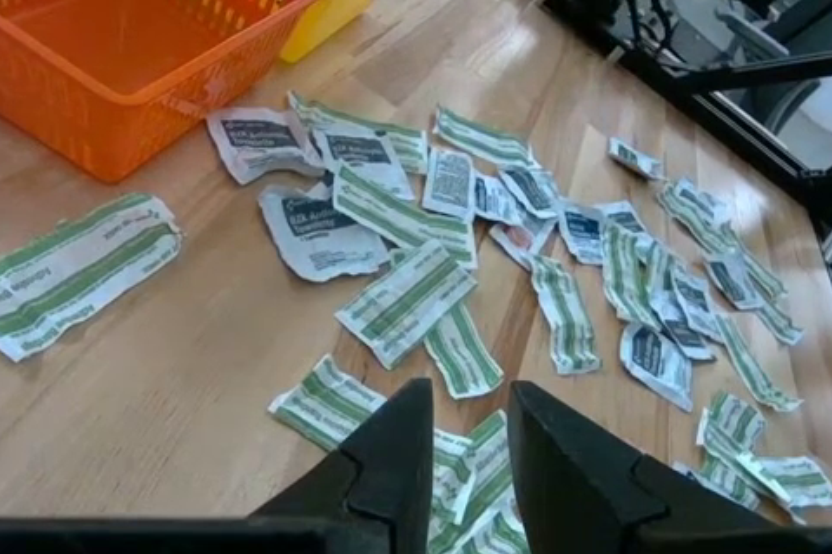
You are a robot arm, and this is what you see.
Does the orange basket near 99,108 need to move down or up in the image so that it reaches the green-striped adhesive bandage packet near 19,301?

down

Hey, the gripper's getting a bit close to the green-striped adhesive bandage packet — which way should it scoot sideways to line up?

left

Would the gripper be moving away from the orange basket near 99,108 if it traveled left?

no

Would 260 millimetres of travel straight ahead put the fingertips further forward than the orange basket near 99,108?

yes

